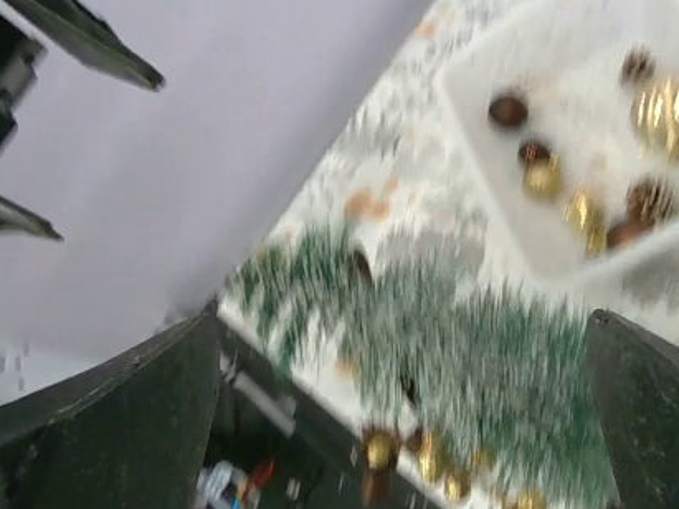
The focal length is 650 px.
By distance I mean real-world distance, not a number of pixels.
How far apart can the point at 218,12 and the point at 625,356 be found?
859 millimetres

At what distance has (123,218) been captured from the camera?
35.75 inches

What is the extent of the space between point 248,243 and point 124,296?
0.656 ft

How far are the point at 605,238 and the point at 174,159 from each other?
59.2 cm

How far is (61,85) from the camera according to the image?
80.2 centimetres

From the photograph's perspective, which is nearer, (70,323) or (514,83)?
(514,83)

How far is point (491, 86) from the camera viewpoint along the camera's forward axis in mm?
755

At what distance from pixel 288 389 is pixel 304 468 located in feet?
0.341

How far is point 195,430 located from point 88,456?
0.141ft

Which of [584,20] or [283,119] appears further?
[283,119]

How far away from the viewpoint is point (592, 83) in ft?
2.376

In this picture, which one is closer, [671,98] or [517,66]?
[671,98]

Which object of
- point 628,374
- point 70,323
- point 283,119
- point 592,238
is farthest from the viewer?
point 283,119

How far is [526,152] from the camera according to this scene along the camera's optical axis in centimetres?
68.8

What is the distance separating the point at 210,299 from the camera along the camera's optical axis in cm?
103.4

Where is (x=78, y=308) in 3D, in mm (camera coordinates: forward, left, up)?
(920, 352, -73)

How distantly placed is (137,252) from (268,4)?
392 millimetres

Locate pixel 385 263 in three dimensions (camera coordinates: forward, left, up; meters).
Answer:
(0.792, -0.058, -0.011)

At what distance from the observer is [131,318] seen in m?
0.973

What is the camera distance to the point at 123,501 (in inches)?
4.06

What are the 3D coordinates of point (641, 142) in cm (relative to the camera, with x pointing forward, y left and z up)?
(64.9, -31.8, 11.8)

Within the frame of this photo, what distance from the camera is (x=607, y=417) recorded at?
5.16 inches

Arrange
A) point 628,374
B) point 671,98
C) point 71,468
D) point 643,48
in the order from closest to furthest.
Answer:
point 71,468, point 628,374, point 671,98, point 643,48
